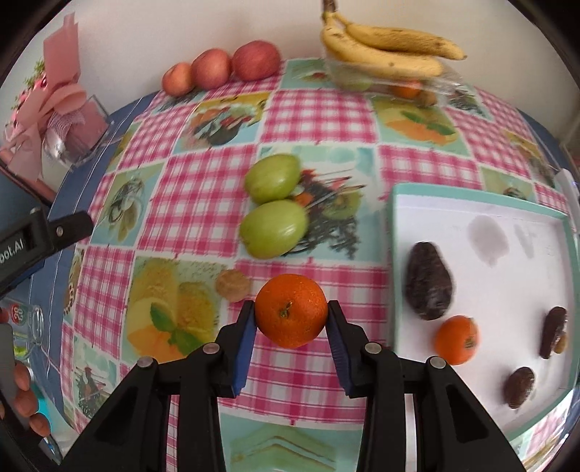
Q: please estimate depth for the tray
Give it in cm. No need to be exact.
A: approx. 15 cm
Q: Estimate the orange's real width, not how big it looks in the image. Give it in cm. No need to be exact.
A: approx. 4 cm
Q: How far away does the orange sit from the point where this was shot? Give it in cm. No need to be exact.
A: approx. 10 cm
